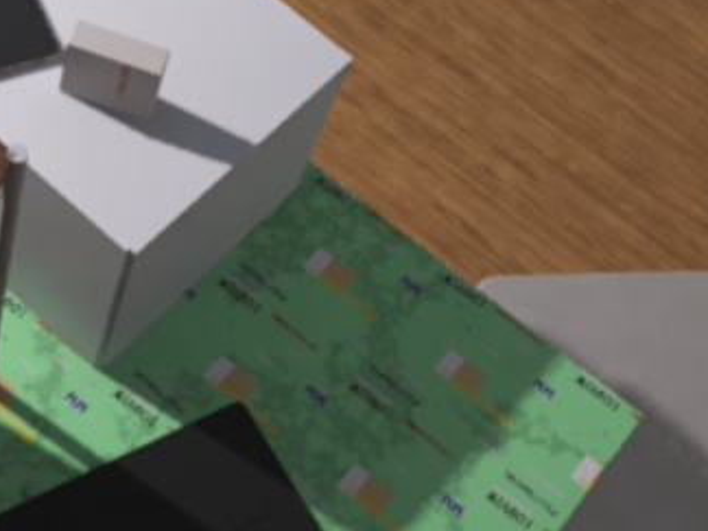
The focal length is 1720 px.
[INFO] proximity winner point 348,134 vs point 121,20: point 121,20
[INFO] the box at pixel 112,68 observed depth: 4.7 ft
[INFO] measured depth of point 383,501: 5.3 ft
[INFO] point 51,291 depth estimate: 5.1 ft
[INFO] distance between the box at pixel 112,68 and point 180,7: 0.5 ft
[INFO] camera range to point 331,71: 5.1 ft
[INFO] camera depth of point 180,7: 5.1 ft
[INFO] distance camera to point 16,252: 5.1 ft
